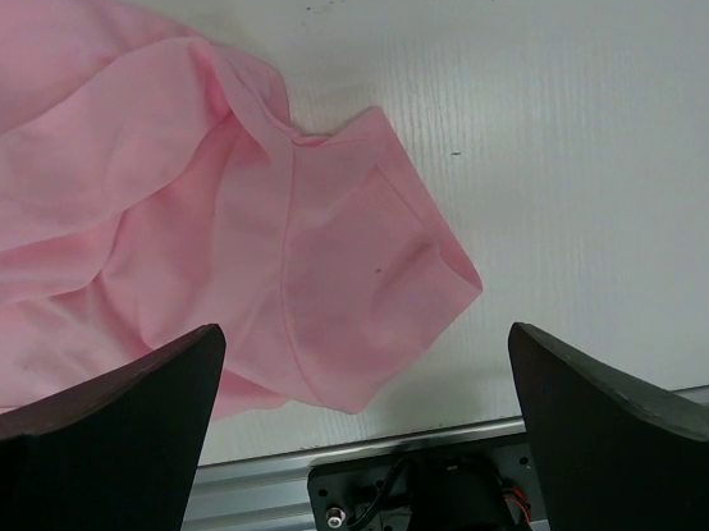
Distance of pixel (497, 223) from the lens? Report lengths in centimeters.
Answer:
Roughly 30.0 cm.
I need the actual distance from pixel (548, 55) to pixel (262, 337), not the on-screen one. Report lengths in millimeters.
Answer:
Roughly 224 mm.
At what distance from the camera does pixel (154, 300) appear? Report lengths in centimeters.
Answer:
Roughly 30.6 cm.
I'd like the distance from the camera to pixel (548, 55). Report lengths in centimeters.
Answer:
Roughly 27.5 cm.
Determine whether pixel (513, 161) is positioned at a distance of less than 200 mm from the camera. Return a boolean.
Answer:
False
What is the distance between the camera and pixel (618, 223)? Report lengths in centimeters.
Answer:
Roughly 30.2 cm.
